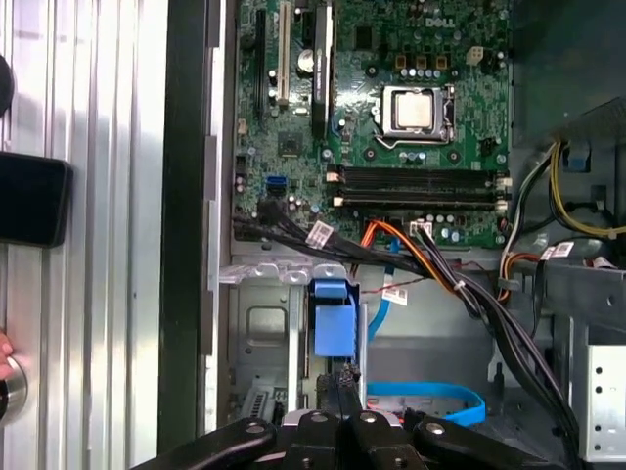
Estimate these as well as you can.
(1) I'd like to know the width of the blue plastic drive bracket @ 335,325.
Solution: 0.021 meters
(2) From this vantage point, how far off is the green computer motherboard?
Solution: 0.343 meters
